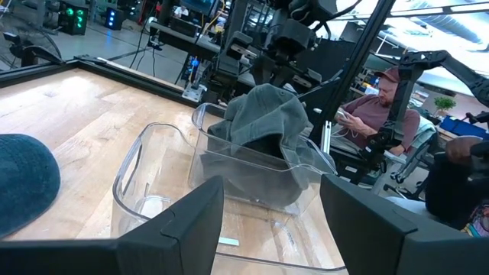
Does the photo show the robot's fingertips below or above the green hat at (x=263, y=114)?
The robot's fingertips appear below the green hat at (x=263, y=114) in the photo.

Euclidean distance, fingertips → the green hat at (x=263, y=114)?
Distance from the fingertips to the green hat at (x=263, y=114): 25.5 cm.

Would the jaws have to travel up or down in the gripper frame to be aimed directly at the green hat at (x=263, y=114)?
It's down in the gripper's frame.

